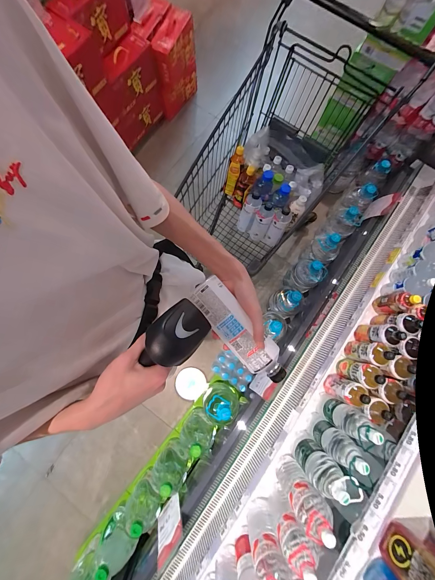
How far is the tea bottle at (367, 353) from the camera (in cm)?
89.2
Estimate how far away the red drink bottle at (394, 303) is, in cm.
93.5
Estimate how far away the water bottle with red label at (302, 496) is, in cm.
76.0
